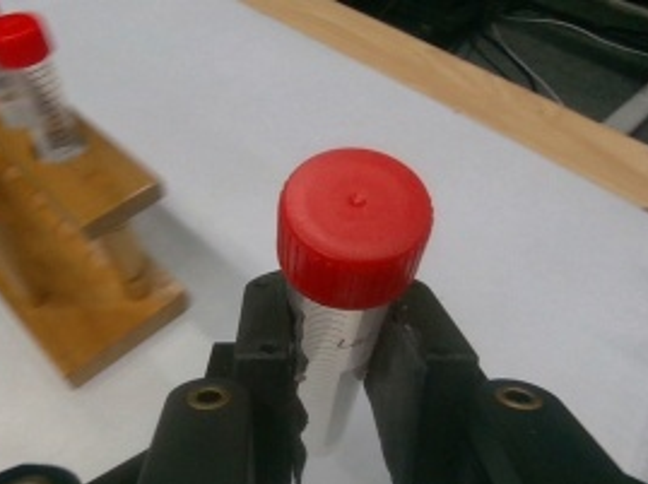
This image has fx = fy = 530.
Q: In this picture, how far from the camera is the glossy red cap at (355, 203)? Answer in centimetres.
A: 6.8 centimetres
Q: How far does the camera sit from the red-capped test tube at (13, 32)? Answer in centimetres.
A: 17.5 centimetres
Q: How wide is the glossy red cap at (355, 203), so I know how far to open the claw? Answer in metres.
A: 0.019 metres
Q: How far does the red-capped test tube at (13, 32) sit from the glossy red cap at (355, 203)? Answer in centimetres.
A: 16.5 centimetres
